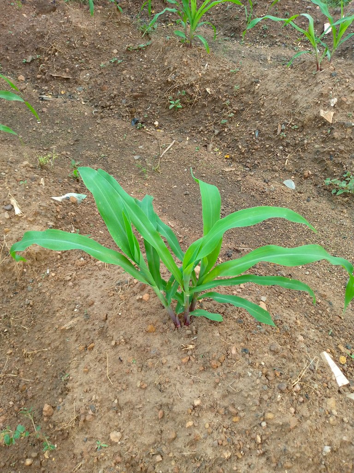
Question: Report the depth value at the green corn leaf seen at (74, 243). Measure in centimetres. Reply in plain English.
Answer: The camera is 56.9cm from the green corn leaf seen at (74, 243).

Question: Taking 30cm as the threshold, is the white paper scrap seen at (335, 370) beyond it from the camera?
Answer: yes

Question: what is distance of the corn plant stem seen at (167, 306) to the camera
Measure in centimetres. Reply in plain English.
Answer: It's roughly 64.1cm from the lens.

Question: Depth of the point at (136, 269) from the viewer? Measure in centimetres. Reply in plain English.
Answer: About 60.7cm.

